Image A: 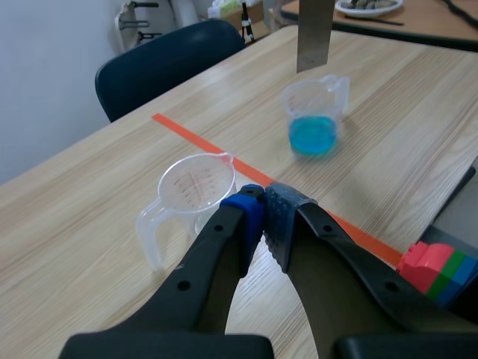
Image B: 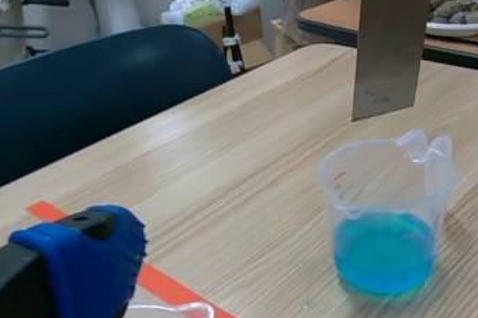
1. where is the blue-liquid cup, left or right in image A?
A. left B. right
B
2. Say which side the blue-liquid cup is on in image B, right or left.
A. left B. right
B
